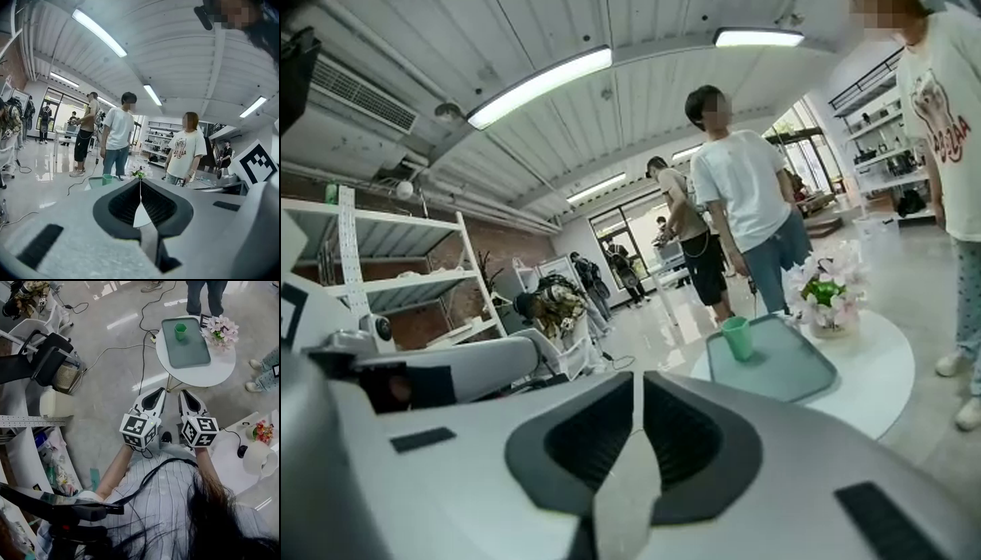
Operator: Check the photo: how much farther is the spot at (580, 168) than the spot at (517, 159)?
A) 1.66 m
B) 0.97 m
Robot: B) 0.97 m
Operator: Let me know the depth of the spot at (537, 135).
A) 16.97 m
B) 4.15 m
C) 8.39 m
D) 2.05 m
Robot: D) 2.05 m
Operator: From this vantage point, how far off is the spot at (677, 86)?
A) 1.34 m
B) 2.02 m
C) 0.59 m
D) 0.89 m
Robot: B) 2.02 m
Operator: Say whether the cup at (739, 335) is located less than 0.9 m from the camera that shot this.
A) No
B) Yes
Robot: B) Yes
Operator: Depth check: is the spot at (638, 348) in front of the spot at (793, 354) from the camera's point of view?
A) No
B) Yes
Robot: A) No
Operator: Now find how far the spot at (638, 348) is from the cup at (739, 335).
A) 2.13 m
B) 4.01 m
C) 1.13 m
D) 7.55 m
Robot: A) 2.13 m
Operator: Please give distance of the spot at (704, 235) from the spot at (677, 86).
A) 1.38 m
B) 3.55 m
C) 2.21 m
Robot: C) 2.21 m
